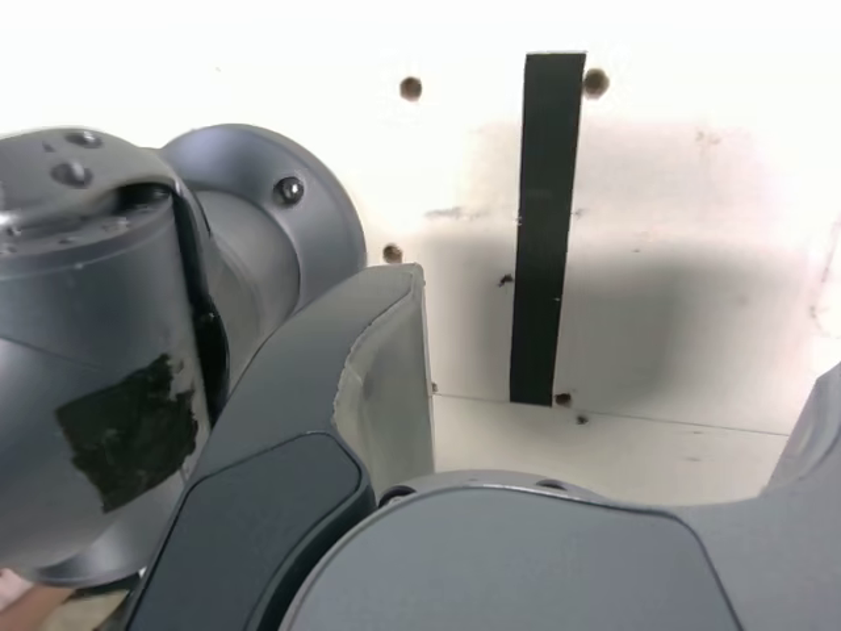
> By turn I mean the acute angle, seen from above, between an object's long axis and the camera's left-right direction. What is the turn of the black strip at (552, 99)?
88°
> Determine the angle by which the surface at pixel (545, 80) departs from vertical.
90°
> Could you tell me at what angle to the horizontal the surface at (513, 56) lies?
0°
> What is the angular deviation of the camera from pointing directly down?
32°
